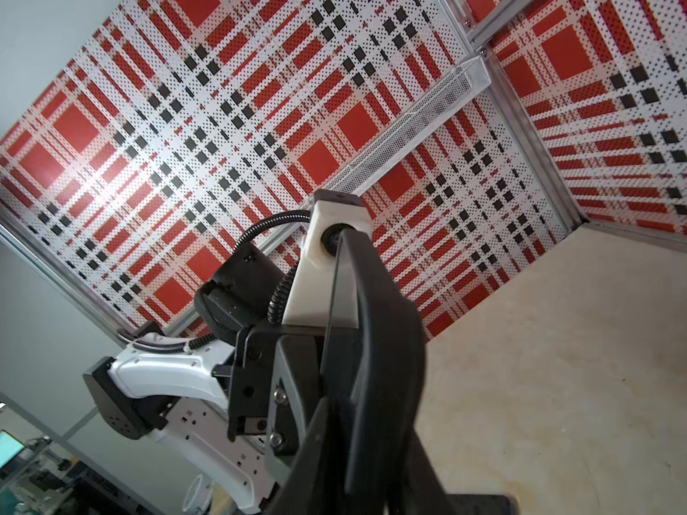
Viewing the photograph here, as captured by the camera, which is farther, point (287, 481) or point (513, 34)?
point (513, 34)

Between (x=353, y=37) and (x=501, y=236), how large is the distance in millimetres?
547

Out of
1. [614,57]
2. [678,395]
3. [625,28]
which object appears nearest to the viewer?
[678,395]

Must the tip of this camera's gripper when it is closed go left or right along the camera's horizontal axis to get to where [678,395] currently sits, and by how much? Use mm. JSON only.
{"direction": "right", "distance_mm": 388}

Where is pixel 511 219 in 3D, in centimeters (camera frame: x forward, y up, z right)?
(69.5, 8.9, 41.8)

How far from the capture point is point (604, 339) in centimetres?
42.3

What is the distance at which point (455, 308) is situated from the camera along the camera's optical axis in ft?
2.473

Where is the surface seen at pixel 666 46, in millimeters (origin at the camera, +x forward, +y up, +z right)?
(329, 242, 395)

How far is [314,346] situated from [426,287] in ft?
2.058

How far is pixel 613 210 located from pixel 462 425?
0.521 m

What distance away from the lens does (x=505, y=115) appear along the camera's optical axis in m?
0.623

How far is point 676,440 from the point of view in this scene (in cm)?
29.7

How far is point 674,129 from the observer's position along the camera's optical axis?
0.382 meters

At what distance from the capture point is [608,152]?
0.498 m

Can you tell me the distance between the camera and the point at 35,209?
0.685m

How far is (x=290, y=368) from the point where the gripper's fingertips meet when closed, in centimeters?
5.6

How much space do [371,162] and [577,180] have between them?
454 millimetres

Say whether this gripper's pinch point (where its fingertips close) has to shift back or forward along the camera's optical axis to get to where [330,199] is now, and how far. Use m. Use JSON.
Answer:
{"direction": "forward", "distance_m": 0.069}

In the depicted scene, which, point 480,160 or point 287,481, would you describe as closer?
point 287,481

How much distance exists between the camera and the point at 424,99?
592 millimetres

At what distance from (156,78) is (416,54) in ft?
1.798

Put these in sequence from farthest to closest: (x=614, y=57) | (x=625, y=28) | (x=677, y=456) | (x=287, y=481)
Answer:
1. (x=614, y=57)
2. (x=625, y=28)
3. (x=677, y=456)
4. (x=287, y=481)

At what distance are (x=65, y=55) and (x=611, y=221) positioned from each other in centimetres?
118.7

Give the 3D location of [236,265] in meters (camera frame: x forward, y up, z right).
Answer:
(0.238, -0.006, -0.086)

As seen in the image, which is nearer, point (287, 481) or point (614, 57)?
point (287, 481)

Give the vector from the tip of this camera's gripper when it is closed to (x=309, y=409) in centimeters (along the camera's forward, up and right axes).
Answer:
(3.1, -1.3, -1.8)

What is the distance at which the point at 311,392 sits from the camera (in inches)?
5.25
